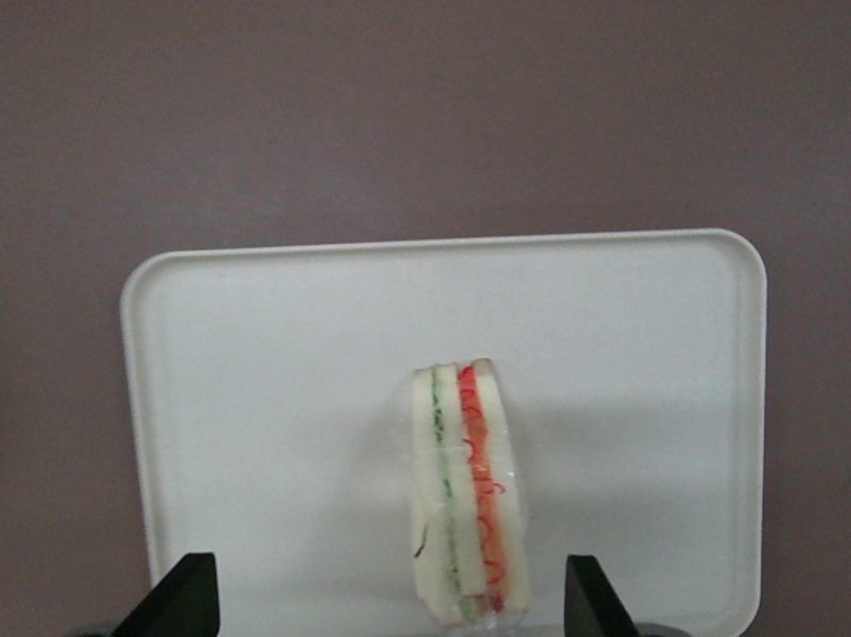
**Question:** Figure out the three-component gripper-frame offset to the tray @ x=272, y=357.
**Answer:** Left by 3in, then up by 1in, then forward by 8in.

